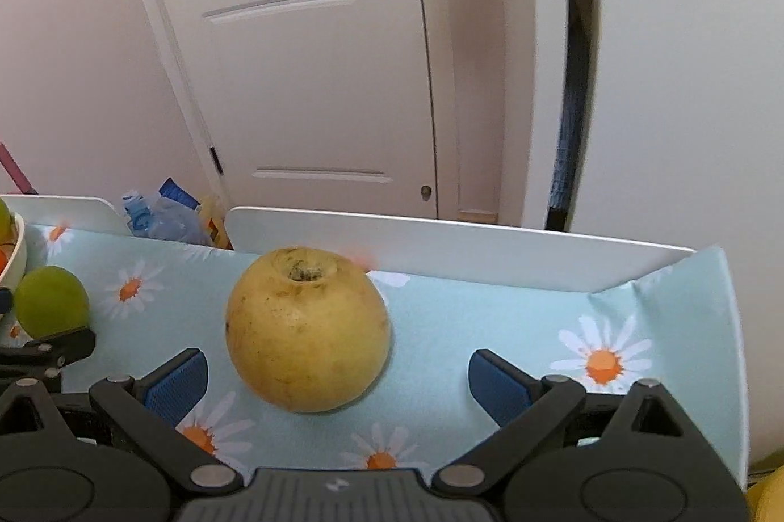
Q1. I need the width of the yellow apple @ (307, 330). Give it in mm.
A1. 67 mm

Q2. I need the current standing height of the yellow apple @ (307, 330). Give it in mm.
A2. 60 mm

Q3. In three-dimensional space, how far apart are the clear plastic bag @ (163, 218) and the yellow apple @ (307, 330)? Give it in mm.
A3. 923 mm

